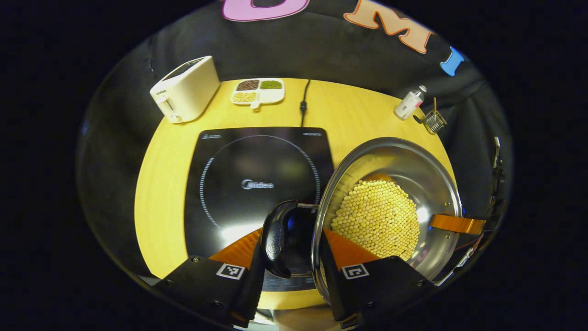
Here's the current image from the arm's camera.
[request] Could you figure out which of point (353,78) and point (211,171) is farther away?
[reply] Point (353,78)
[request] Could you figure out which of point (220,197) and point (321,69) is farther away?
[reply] Point (321,69)
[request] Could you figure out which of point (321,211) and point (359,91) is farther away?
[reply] Point (359,91)
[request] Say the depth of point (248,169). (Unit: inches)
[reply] 9.0 in
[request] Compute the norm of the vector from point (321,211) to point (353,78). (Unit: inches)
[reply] 21.6 in
